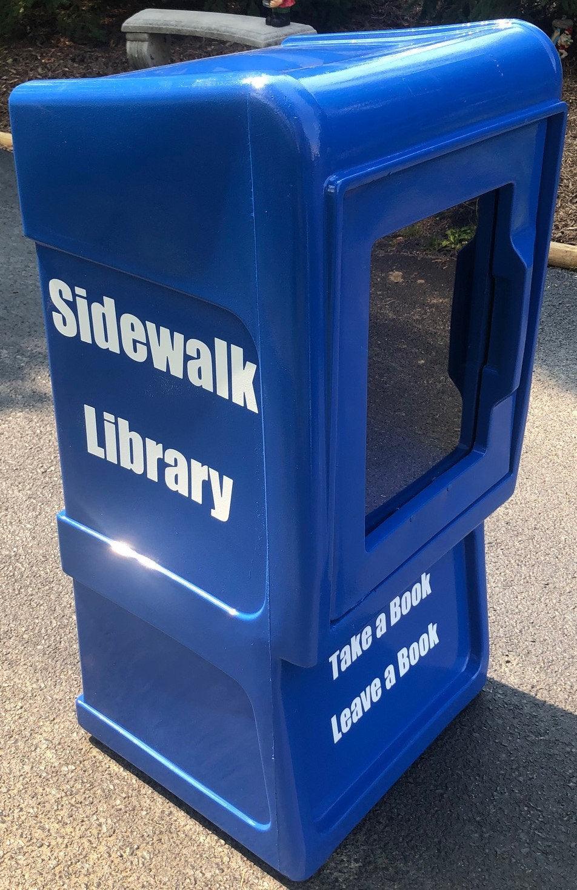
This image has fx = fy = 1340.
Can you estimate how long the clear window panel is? 1.6 ft
